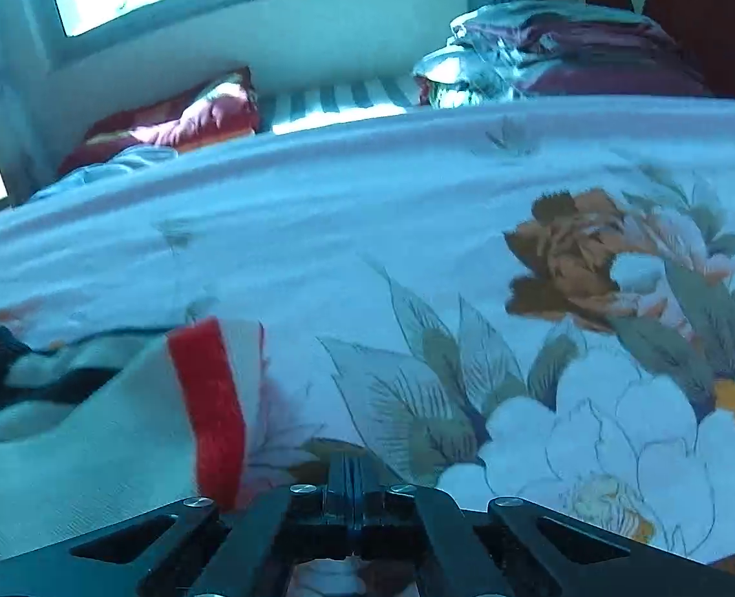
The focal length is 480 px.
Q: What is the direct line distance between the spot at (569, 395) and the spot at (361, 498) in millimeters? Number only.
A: 102
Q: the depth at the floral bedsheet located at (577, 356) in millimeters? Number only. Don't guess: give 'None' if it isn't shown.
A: 180
